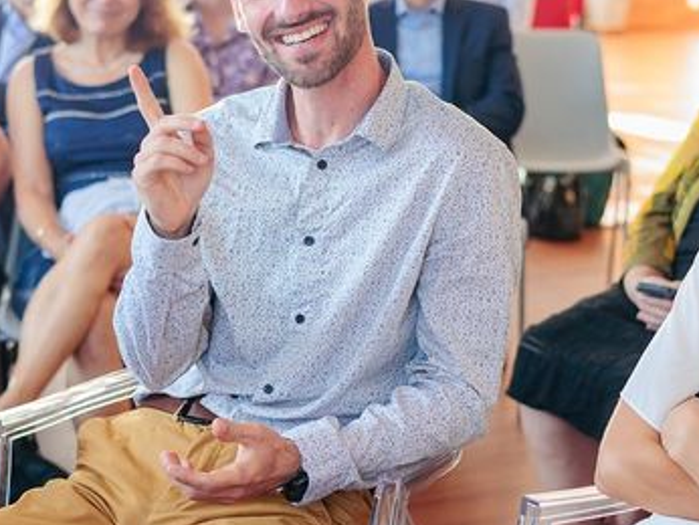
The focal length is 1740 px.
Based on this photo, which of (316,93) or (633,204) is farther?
(633,204)

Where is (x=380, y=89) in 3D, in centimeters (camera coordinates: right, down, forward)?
(4, -22, 224)

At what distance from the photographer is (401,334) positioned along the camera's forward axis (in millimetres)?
2168

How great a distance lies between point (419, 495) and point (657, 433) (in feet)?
6.90

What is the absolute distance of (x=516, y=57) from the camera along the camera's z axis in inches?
214

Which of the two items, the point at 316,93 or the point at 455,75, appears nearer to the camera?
the point at 316,93

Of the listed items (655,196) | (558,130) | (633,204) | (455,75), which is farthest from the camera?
(633,204)

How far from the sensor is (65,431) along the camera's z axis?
3.60m

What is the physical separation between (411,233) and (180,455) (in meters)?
0.40

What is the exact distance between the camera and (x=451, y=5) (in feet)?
16.3

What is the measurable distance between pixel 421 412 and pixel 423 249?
20 cm

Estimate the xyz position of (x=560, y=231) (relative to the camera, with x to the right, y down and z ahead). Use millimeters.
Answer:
(808, -120, 6628)

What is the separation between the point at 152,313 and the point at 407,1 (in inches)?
121

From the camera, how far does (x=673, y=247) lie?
3.39m

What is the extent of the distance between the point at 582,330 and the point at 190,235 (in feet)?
4.55

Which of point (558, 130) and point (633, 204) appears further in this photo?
point (633, 204)

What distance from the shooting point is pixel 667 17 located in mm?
15757

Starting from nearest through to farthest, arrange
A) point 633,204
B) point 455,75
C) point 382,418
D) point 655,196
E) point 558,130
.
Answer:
point 382,418 < point 655,196 < point 455,75 < point 558,130 < point 633,204

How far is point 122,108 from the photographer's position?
3.93 metres

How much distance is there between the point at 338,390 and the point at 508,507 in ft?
6.07

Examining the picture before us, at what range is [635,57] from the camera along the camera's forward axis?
43.2ft

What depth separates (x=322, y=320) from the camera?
2156 mm

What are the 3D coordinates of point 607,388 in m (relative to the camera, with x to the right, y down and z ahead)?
(0.47, 0.23, 3.17)
